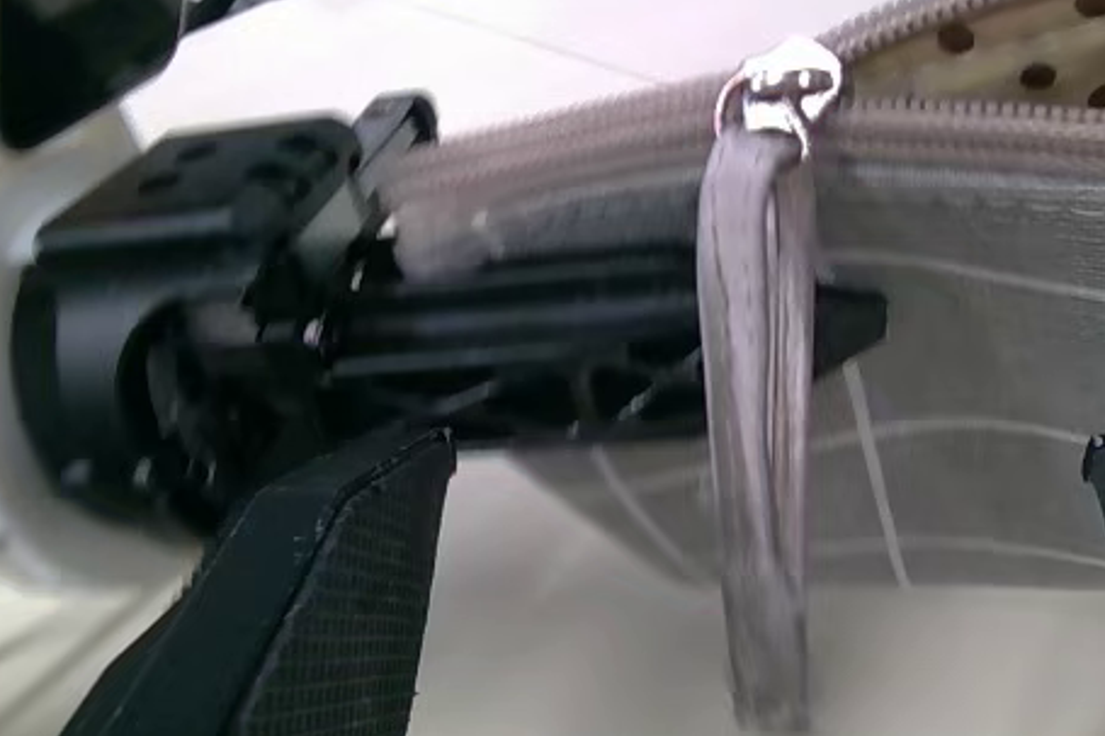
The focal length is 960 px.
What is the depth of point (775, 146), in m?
0.102
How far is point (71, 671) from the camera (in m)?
0.233
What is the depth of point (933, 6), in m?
0.113
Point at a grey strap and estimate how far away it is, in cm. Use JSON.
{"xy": [756, 205], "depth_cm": 10.1}
